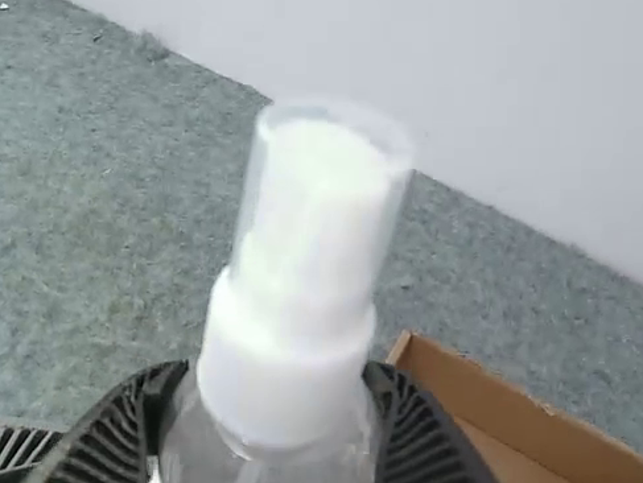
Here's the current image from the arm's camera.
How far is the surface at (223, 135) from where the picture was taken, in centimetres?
51.3 cm

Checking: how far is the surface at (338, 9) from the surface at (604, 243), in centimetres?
30.3 cm

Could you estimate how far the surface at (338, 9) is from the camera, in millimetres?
518 mm

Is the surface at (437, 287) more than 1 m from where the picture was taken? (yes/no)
No

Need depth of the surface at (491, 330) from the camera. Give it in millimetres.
482 mm

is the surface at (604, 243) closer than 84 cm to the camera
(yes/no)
Yes

